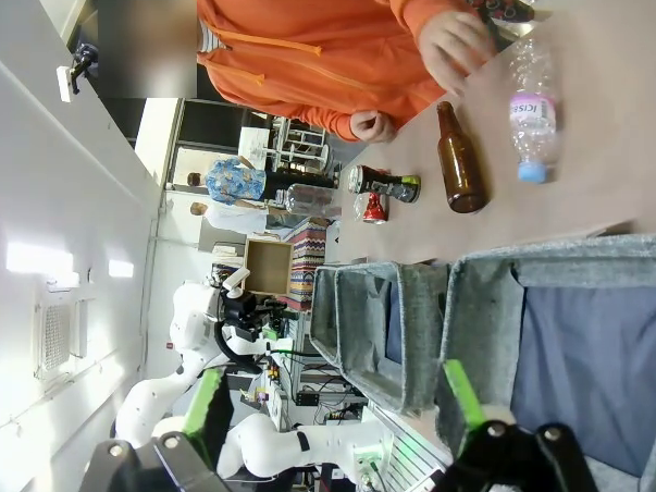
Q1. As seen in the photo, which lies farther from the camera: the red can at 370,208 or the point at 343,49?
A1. the red can at 370,208

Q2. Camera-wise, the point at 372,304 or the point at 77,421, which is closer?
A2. the point at 372,304

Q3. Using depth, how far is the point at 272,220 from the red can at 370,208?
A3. 3.97 metres

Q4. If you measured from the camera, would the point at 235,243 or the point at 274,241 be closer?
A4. the point at 274,241

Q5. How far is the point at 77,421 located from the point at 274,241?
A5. 2.48 metres

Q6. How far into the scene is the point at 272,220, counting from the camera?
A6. 4.75 metres

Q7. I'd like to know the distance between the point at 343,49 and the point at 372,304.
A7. 0.51 metres

